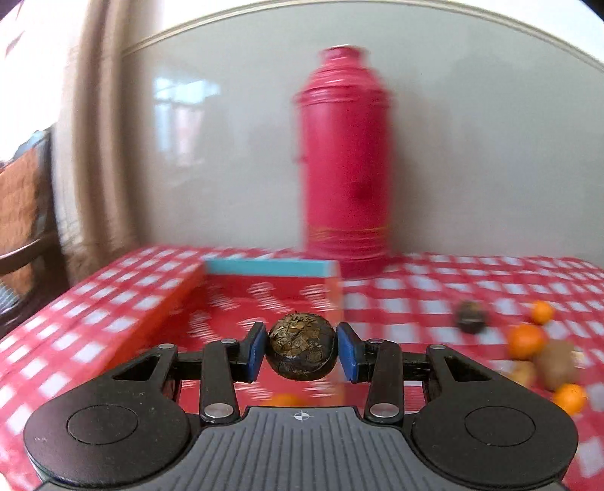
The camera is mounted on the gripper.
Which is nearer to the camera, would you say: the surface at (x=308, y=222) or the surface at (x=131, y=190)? the surface at (x=308, y=222)
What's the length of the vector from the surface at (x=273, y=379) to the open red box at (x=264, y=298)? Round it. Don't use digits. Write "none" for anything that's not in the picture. fourteen centimetres
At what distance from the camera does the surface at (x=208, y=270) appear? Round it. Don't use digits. thirty-five centimetres
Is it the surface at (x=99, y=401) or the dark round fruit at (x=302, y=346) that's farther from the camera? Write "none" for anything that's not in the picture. the dark round fruit at (x=302, y=346)
